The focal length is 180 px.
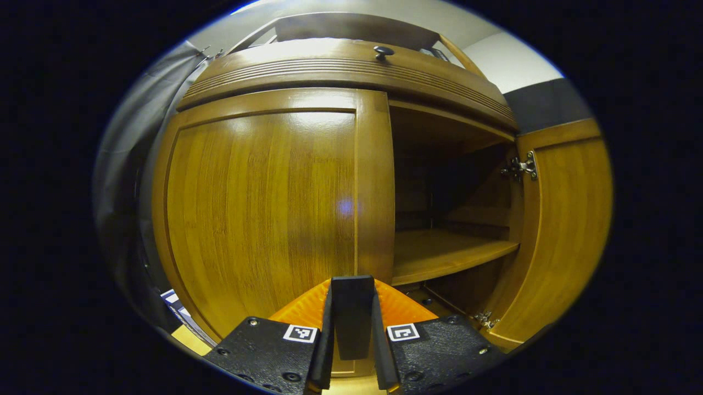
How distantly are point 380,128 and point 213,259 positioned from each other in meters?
0.21

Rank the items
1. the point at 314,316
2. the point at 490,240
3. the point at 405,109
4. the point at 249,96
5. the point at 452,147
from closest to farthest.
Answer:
the point at 314,316
the point at 249,96
the point at 405,109
the point at 490,240
the point at 452,147

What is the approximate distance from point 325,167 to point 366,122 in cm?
5.7

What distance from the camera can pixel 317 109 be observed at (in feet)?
0.43

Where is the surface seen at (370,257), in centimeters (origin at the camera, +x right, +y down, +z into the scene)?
(1.7, 5.5, 14.1)

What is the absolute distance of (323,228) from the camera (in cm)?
13.7

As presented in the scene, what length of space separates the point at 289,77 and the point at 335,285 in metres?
0.21

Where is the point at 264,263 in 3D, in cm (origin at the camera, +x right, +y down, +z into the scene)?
(-7.2, 6.1, 12.8)

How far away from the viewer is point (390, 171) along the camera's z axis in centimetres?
14.3

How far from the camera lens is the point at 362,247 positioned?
14.0 cm

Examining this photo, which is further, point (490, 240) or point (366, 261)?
point (490, 240)

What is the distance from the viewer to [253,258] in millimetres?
127

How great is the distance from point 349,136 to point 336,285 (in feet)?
0.43

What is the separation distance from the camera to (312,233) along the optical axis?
0.445ft

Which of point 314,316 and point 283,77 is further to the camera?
point 283,77

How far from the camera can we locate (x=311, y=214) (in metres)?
0.14

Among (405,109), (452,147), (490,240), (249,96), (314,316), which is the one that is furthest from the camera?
(452,147)

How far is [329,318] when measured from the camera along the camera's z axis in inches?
3.07

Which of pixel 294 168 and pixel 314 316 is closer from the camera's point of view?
pixel 314 316

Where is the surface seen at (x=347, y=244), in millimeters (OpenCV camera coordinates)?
(-2, 42, 140)

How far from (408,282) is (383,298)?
0.08m

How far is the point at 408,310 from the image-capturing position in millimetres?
82

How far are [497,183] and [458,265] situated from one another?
20.7 cm
